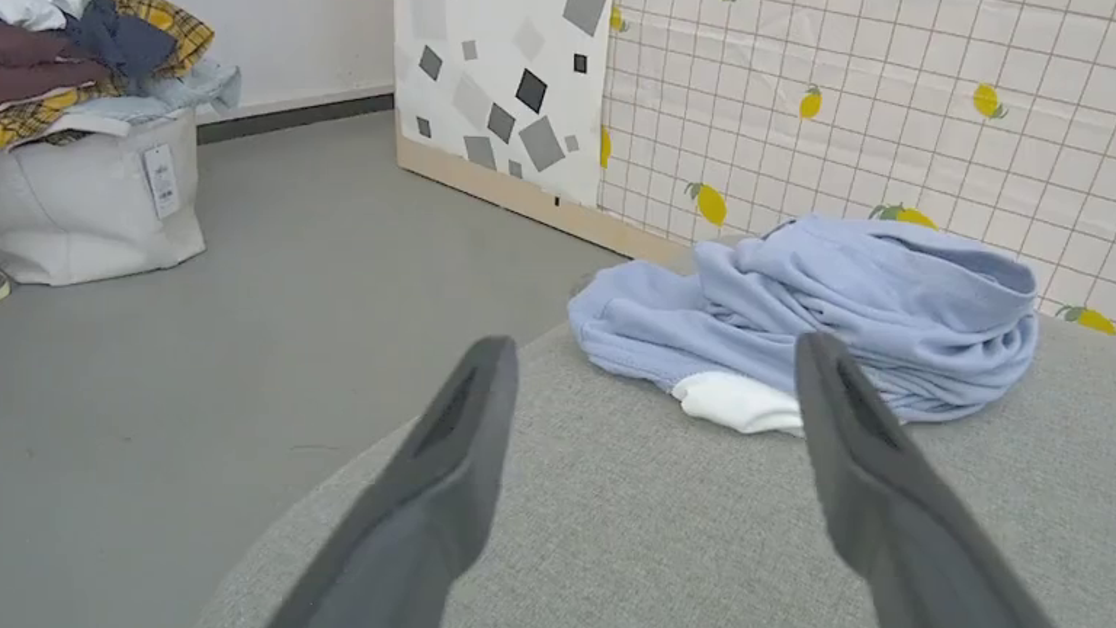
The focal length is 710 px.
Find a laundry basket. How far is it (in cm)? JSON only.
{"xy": [70, 210], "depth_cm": 106.8}
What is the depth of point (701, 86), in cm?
114.6
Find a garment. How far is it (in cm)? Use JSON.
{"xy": [863, 306], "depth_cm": 35.1}
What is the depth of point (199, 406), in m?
0.923
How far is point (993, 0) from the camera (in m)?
0.885
